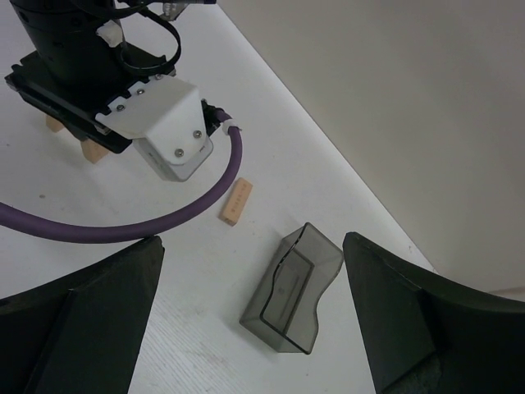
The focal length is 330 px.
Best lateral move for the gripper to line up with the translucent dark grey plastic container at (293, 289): right.
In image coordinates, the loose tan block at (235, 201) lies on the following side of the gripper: left.
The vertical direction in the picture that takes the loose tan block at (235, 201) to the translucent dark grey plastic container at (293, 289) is down.
